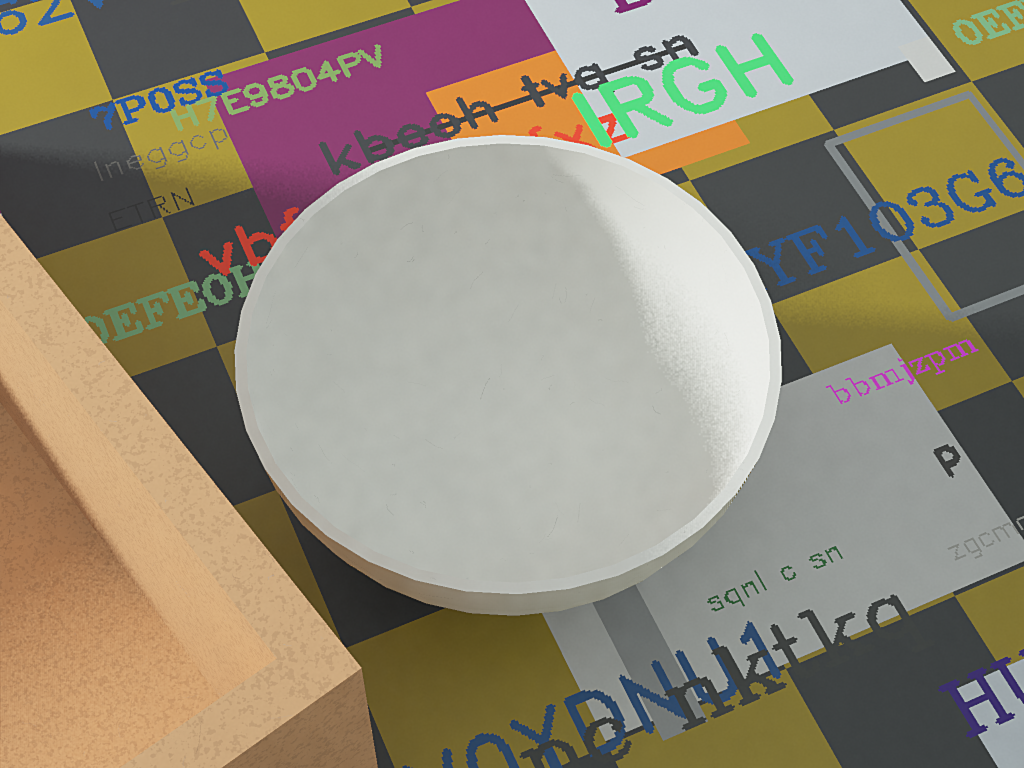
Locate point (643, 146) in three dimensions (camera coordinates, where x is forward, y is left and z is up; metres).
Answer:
(0.549, -0.043, 0.077)

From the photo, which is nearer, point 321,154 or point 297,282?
point 297,282

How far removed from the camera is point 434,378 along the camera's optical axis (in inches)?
19.47

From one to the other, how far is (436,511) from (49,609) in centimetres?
10.8

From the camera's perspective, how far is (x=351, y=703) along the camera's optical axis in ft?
1.094

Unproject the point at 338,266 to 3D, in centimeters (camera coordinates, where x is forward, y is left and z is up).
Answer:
(47.5, 4.9, 3.3)

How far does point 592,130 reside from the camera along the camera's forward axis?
1.812 ft

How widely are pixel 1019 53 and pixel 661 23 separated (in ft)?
0.399

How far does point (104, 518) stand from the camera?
0.434 meters

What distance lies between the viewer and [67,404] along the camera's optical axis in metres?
0.372

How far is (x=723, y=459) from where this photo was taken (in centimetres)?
45.0

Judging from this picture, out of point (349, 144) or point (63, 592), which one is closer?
point (63, 592)

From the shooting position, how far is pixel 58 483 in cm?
47.7

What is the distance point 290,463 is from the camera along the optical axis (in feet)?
1.462

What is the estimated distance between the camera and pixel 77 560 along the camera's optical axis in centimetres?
46.4

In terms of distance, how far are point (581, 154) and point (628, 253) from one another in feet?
0.109

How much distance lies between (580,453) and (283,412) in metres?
0.087

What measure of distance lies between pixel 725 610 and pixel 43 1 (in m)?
0.316

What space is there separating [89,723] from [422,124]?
0.730 ft

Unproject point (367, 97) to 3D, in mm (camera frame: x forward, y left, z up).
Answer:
(559, 48, 95)

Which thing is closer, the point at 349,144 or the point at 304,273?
the point at 304,273
